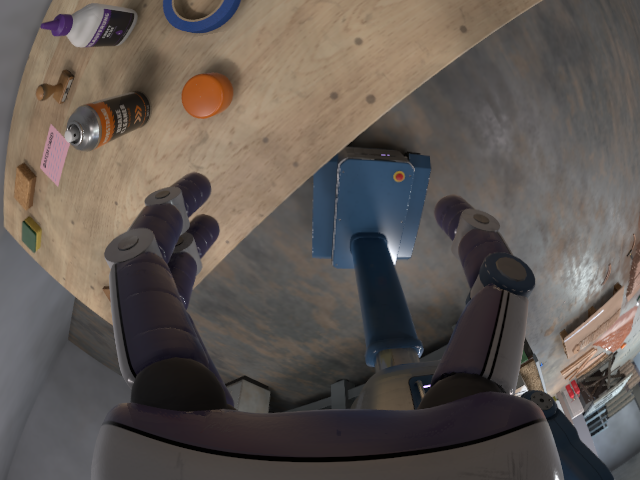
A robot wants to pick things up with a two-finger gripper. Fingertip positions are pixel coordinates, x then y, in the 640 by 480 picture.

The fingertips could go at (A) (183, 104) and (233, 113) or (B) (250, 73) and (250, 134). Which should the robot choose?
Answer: A

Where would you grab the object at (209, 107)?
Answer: [[205, 67], [215, 121]]

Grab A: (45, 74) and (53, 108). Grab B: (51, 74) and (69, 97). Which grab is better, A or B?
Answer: A

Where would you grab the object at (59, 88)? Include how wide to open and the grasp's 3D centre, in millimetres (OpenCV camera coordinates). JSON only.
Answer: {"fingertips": [[49, 72], [52, 106]], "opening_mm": 62, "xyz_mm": [-466, -261, 258]}

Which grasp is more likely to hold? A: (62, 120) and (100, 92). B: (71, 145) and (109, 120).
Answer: B

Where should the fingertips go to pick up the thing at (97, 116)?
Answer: [[81, 101], [90, 157]]

